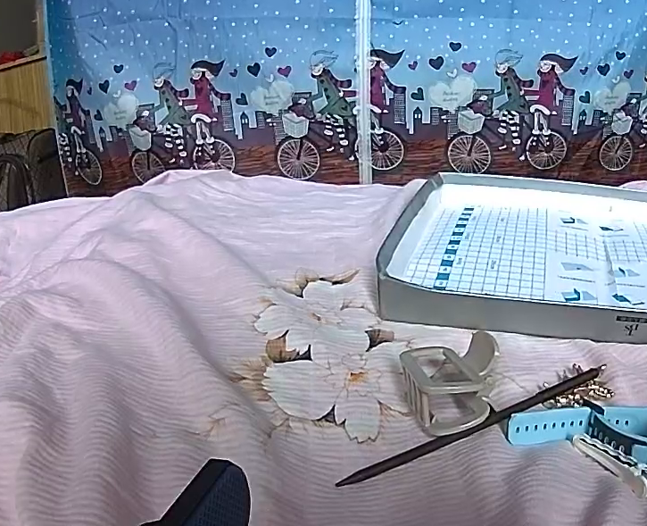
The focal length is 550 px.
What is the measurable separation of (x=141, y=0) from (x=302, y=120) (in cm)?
46.7

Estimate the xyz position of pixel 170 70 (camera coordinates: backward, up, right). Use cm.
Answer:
(-111.9, 41.1, -35.1)

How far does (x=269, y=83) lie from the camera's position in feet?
3.64

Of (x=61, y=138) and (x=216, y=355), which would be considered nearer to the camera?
(x=216, y=355)

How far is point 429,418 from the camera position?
293mm

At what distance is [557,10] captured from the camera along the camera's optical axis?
3.206 ft

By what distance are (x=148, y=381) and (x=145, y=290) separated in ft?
0.32

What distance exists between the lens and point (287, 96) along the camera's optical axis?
3.665 feet

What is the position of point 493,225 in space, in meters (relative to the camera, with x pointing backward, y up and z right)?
(-0.517, 0.038, 0.164)

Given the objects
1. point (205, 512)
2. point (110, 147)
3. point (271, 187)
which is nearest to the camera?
point (205, 512)

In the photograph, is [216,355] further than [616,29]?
No

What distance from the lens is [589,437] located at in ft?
0.84

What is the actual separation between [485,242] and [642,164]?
0.92m

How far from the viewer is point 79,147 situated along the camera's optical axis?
1.23 m

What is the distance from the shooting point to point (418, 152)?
3.748 ft

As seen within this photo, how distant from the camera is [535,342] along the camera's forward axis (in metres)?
0.35

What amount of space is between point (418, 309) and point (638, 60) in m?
1.00
